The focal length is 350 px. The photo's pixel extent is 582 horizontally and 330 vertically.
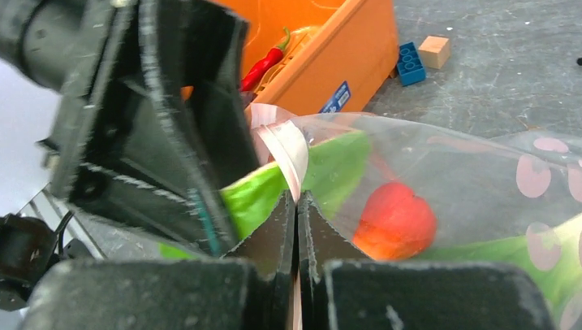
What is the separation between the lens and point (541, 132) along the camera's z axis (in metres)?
0.358

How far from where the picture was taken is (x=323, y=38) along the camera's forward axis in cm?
33.0

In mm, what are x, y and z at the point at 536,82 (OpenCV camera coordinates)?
(287, -96, 395)

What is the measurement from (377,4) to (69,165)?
35.7 cm

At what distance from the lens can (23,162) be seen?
2.162 ft

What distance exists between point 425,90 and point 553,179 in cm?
18.8

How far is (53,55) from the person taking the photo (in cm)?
15.6

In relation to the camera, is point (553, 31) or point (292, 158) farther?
point (553, 31)

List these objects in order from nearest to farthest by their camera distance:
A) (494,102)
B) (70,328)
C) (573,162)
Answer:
(70,328), (573,162), (494,102)

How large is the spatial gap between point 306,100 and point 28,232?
346mm

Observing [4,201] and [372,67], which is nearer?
[372,67]

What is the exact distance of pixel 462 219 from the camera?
0.324m

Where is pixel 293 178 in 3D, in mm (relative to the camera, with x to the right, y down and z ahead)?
(1, 5, 134)

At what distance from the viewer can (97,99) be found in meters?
0.133

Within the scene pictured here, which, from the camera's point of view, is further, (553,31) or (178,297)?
(553,31)

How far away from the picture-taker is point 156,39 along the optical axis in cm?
12.5

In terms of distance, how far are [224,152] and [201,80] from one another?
4.3 cm

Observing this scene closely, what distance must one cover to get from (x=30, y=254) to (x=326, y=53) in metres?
0.390

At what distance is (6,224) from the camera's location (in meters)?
0.389

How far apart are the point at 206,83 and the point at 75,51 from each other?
0.219 feet

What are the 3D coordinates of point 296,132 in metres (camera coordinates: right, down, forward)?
(0.003, -0.014, 0.148)

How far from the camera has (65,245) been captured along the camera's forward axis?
56.3 cm

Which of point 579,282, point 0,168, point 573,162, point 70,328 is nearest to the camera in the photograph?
point 70,328
